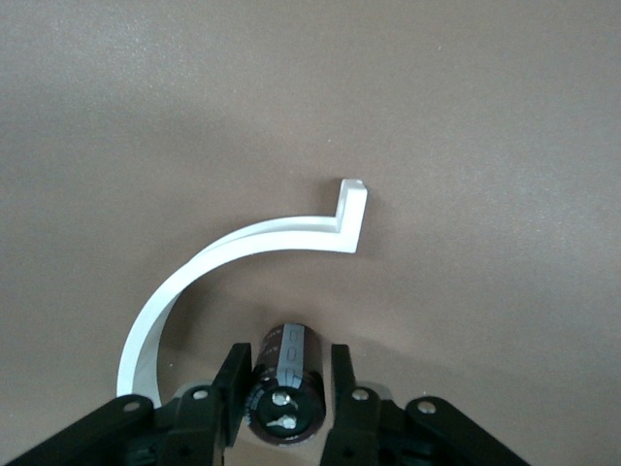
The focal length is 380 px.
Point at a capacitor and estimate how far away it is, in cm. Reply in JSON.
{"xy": [285, 403], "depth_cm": 13.4}
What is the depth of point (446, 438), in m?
0.096
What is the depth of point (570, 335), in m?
0.178
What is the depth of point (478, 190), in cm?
16.4
